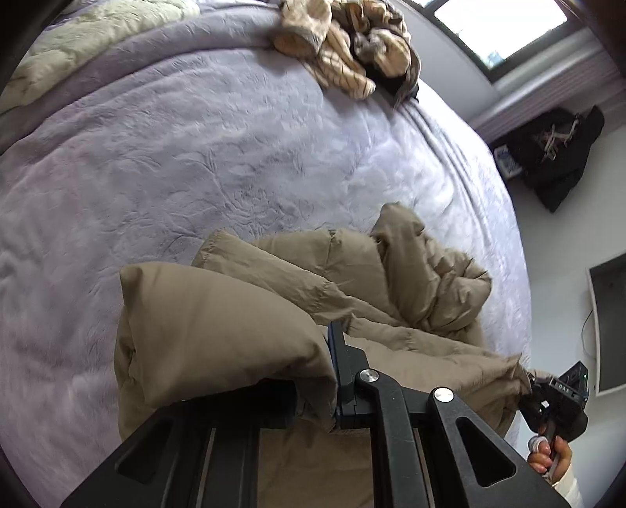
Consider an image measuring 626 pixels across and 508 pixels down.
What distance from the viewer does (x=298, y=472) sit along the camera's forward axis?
0.144m

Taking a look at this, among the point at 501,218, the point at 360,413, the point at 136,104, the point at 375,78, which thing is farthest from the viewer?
the point at 501,218

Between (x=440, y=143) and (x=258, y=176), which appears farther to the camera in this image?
(x=440, y=143)

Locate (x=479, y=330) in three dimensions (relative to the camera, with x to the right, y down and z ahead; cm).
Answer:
(28.5, 11.0, 33.8)

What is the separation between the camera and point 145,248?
0.614 ft

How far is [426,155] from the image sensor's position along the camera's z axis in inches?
20.19

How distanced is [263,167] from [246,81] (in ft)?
0.711

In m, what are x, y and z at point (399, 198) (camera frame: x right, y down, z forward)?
(0.144, -0.116, 0.383)

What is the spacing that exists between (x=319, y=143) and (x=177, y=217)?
23.6 centimetres

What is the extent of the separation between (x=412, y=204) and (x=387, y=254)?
20.1 cm

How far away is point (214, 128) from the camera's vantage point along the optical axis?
262 millimetres

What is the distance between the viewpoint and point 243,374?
5.6cm

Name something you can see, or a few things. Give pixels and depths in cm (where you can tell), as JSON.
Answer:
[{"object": "lilac bedspread", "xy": [157, 164], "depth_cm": 21.3}, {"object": "tan puffer jacket", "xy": [297, 313]}, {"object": "dark bag", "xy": [556, 152]}]

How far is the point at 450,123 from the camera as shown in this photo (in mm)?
789

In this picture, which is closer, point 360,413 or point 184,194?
point 360,413

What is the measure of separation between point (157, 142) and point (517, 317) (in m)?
0.956

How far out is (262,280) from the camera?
0.582 ft

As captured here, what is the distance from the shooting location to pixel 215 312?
2.43 inches
